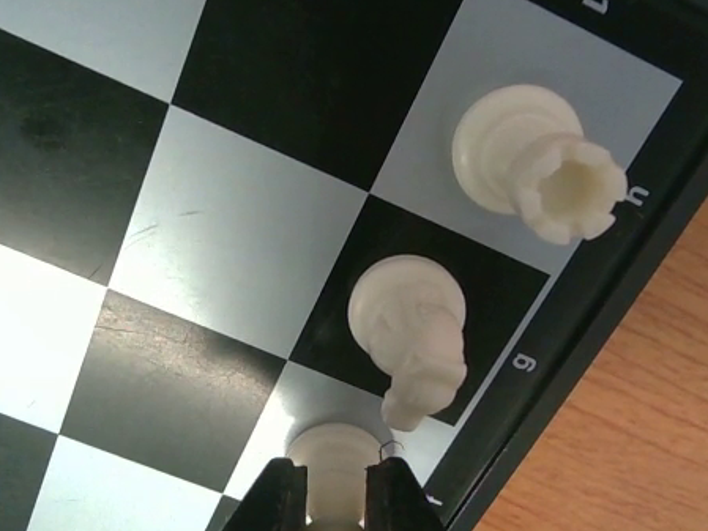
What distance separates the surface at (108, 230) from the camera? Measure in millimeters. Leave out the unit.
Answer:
95
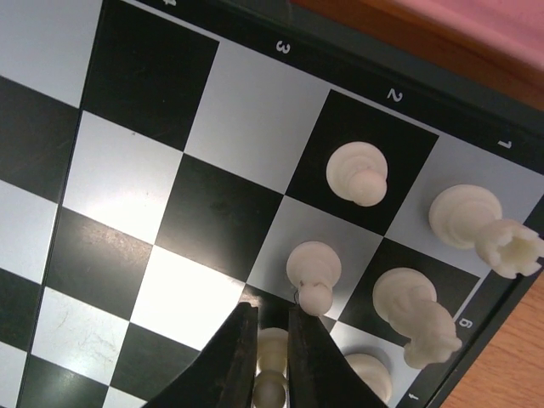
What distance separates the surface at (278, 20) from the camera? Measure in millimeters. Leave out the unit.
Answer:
84
